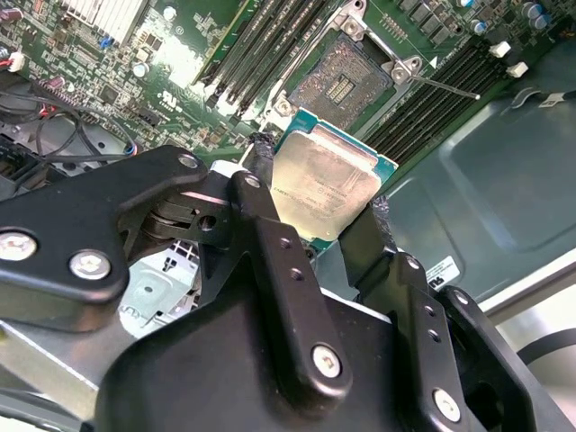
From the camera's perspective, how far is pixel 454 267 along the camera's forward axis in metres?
0.207

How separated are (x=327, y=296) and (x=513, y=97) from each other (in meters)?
0.240

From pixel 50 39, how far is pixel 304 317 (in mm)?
283

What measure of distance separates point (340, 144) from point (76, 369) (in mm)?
112

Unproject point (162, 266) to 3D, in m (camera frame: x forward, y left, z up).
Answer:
(0.257, 0.089, -0.038)

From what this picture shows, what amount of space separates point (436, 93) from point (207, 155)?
182 millimetres

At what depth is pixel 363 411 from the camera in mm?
65

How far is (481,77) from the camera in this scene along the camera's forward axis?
24.9 centimetres

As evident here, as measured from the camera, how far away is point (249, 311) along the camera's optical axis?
72 millimetres

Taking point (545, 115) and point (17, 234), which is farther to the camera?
point (545, 115)

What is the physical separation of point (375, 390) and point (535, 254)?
14.1 cm

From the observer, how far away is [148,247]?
0.097 metres

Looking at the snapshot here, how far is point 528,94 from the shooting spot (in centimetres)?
23.4

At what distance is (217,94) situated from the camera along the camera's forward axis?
257 mm

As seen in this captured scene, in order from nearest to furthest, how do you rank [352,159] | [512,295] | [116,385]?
[116,385] < [352,159] < [512,295]

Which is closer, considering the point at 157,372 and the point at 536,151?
the point at 157,372

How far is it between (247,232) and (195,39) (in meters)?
0.204

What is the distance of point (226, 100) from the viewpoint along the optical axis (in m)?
0.256

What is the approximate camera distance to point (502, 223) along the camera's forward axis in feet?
0.648

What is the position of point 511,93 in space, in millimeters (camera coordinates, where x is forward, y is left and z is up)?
(250, -160, 86)

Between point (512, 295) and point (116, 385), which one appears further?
point (512, 295)

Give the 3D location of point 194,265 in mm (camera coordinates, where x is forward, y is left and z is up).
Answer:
(268, 69, -38)

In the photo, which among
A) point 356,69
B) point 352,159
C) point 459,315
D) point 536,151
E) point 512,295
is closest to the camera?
point 459,315
